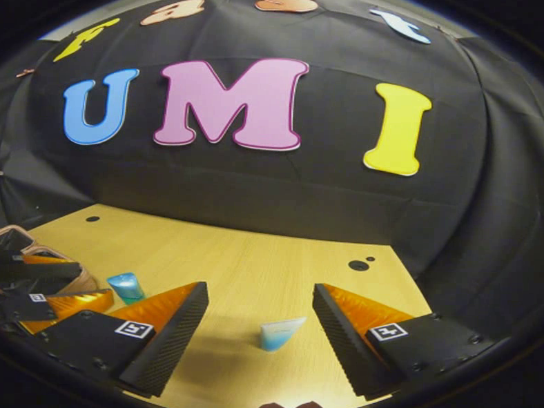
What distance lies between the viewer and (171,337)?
66 mm

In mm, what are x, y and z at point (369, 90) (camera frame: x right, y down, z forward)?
(255, -334, 400)

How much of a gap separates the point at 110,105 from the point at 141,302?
72.8 centimetres

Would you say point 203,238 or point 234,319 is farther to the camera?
point 203,238

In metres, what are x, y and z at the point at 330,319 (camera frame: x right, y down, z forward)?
(0.036, 0.076, 0.101)

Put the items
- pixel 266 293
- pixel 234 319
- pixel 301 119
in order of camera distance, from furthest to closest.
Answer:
1. pixel 301 119
2. pixel 266 293
3. pixel 234 319

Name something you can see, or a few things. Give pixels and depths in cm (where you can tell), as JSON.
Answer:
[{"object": "bottle", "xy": [127, 286]}, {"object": "light blue tube", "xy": [279, 333]}, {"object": "table", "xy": [244, 263], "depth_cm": 46.4}, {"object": "suitcase", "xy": [9, 234]}]

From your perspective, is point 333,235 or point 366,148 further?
point 333,235

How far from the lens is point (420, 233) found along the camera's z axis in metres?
0.561

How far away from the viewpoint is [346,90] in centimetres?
41.1

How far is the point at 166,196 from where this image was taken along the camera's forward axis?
58.7 cm

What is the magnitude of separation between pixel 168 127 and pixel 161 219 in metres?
0.341

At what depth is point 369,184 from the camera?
1.694 ft

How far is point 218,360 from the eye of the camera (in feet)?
0.660

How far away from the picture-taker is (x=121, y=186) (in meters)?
0.585

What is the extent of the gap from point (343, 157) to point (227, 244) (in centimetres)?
39.5

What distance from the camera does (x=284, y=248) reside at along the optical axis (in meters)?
0.548

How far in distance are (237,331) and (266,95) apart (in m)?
0.553
